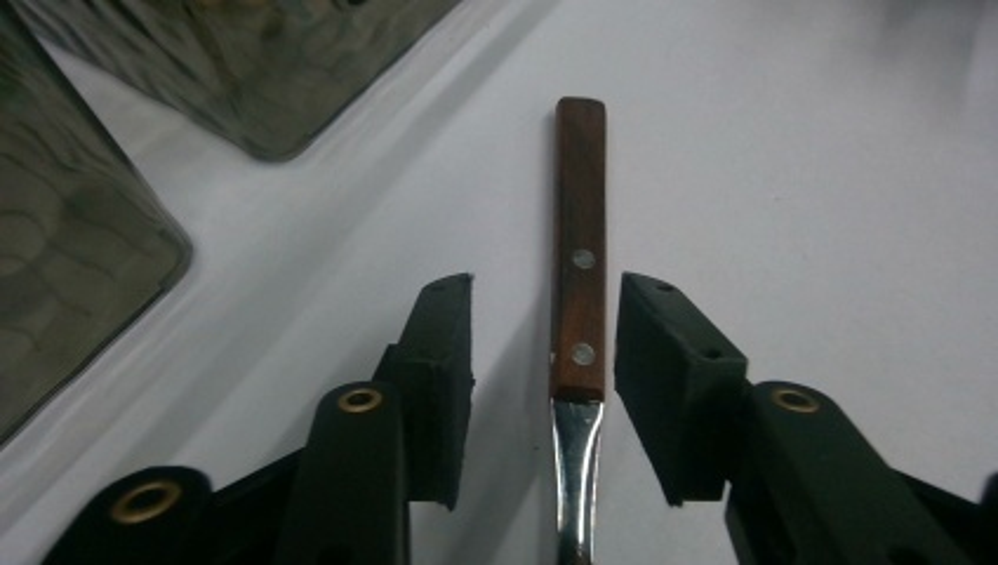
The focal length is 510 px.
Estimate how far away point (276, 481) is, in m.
0.064
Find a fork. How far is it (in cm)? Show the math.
Position in the image: (577, 307)
Endpoints: (551, 330), (603, 331)
Size in pixels = √((603 - 551)² + (331 - 330)²) = 52 px
True size ≈ 1.3 cm
Depth = focal length · true size / size in pixels = 510 · 1.3 / 52 = 12.8 cm
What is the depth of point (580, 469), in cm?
12.0
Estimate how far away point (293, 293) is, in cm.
13.5
